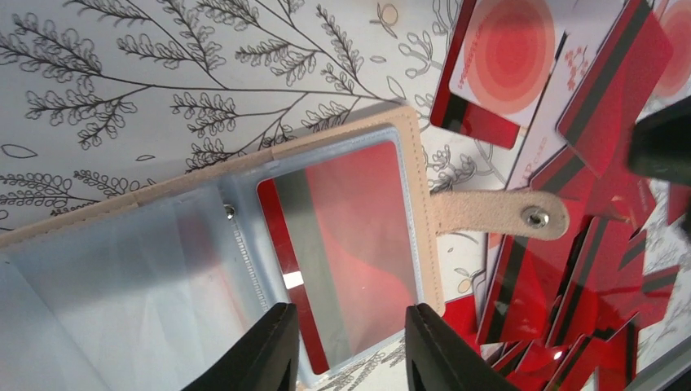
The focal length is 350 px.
Input: Could you tell me how far apart the spot at pixel column 613, row 117 and the snap strap at column 498, row 213 really are? Tell me briefly.
Output: The distance is about 10.8 centimeters.
Input: Could you tell me how far apart the spot at pixel column 490, row 60 and the spot at pixel column 94, row 255 really are? Tell me briefly.
Output: The distance is about 16.3 centimeters.
Input: Could you tell me how far apart the spot at pixel column 574, row 208 and the spot at pixel column 29, row 185 really are? Tell me briefly.
Output: The distance is about 24.3 centimeters.
Input: Could you tell me how far apart the spot at pixel column 221, row 176 and the spot at pixel column 494, row 143 really are? Tell me briefly.
Output: The distance is about 12.2 centimeters.
Input: Work out which of the snap strap at column 498, row 213 and the spot at pixel column 29, row 185 is closer to the camera. Tell me briefly.
Output: I'd say the spot at pixel column 29, row 185.
Input: Could you estimate how far the spot at pixel column 221, row 176 is from the camera? Tell me briefly.
Output: I'd estimate 11.6 centimeters.
